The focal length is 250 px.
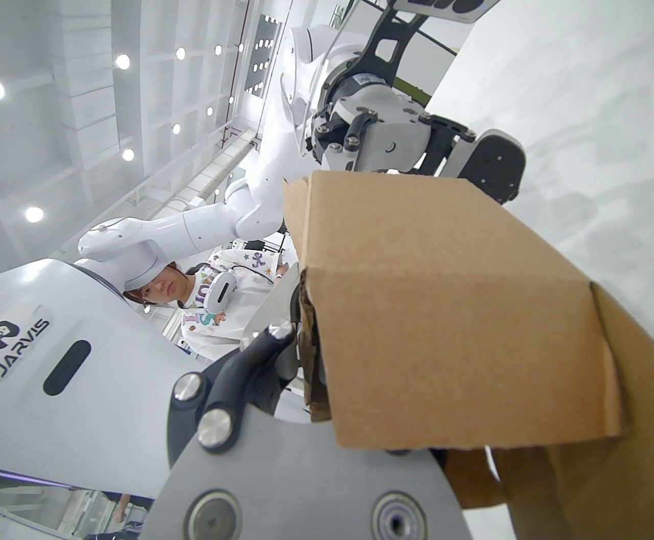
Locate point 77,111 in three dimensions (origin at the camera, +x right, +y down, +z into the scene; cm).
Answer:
(-364.5, -215.1, 333.4)

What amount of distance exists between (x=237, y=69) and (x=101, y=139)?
3.449 metres

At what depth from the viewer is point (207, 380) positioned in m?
0.071

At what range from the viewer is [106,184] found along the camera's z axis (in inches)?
164.62

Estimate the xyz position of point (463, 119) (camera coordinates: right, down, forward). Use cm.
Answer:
(20.5, -19.6, 33.9)

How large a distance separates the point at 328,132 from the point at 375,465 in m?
0.182

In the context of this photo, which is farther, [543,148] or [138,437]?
[138,437]

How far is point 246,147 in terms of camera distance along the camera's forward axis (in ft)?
20.105

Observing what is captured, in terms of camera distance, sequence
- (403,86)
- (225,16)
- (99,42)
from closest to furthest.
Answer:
(403,86) < (99,42) < (225,16)

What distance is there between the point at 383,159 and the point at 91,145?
546.5 centimetres

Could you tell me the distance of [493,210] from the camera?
0.093 m

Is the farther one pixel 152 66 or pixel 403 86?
pixel 152 66

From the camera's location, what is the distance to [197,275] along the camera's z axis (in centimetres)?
88.2

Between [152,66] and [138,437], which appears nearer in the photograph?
[138,437]

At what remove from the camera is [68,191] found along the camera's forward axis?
11.960 feet

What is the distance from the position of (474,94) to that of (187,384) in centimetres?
45.1

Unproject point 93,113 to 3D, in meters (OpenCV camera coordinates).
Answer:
(-3.576, -2.221, 3.540)

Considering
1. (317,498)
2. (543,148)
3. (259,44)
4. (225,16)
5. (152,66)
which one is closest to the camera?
(317,498)

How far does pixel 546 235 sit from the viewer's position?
18.8 cm

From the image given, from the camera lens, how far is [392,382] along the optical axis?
0.175ft

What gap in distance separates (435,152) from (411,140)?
0.069 feet

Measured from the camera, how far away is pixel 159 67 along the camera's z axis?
12.995 ft

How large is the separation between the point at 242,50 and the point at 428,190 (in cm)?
721.1
